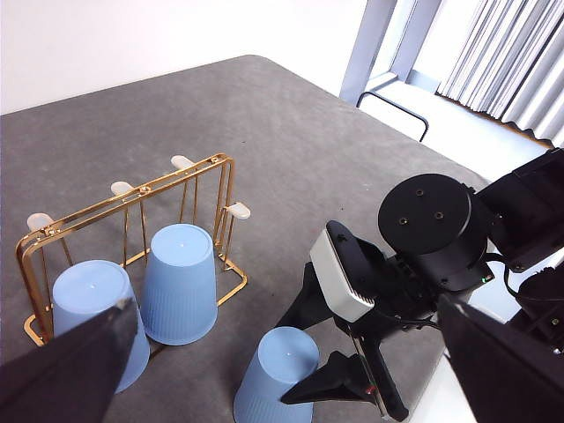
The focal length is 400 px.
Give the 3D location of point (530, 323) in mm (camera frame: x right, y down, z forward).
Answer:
(307, 143, 512)

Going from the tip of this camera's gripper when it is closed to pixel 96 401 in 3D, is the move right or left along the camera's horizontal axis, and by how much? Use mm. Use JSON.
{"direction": "left", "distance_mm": 49}

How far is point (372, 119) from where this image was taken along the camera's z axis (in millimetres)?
1016

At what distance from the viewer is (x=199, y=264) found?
370 mm

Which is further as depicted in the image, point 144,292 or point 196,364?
point 196,364

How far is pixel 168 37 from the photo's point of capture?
0.901m

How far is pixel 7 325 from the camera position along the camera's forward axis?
43.7 cm

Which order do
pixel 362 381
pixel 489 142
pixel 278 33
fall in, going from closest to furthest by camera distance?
pixel 362 381 → pixel 278 33 → pixel 489 142

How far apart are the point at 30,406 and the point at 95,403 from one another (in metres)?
0.024

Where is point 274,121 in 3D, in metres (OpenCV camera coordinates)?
(-0.032, -0.204, 0.897)

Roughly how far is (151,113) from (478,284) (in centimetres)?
70.7

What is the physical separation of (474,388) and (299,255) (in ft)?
1.679

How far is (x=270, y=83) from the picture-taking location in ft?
3.403

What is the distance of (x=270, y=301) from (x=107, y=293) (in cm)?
25.2

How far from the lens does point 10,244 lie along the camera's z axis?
1.684 feet

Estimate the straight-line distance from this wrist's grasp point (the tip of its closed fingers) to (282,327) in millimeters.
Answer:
256

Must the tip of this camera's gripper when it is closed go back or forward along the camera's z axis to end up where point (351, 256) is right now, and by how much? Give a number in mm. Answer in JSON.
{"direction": "forward", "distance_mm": 192}

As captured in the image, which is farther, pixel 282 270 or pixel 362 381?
pixel 282 270

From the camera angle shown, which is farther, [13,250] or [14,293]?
[13,250]

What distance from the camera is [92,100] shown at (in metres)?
0.791

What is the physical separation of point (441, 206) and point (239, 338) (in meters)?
0.313

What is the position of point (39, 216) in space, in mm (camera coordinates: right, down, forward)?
(-226, 4, 365)

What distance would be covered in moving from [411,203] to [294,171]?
0.500 m

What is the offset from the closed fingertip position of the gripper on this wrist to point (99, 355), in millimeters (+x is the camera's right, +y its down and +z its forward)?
(-49, 6, -22)

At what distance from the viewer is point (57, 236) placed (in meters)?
0.325

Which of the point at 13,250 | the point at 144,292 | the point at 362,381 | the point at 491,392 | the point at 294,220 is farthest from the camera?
the point at 294,220

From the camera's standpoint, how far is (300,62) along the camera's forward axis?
4.690 ft
